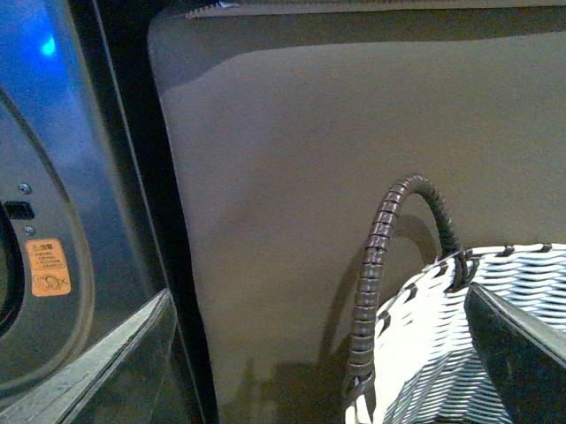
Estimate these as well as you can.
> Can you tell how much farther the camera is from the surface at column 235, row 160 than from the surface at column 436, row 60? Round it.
0.04 meters
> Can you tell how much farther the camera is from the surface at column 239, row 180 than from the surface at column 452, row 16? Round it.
0.06 meters
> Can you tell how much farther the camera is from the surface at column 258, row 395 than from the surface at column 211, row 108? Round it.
0.14 meters
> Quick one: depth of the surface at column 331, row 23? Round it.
0.21 meters
